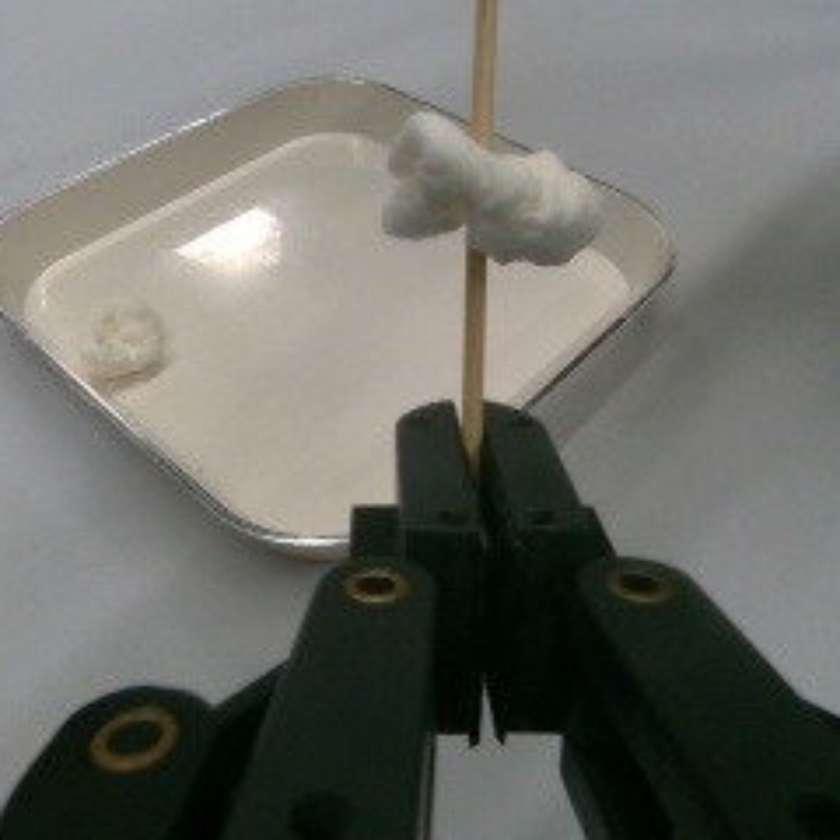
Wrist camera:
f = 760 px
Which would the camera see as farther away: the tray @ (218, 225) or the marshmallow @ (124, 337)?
the tray

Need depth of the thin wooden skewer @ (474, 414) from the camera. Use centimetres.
10.1cm

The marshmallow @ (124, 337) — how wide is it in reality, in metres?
0.018m

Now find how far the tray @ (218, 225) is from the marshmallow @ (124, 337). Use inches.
2.5in

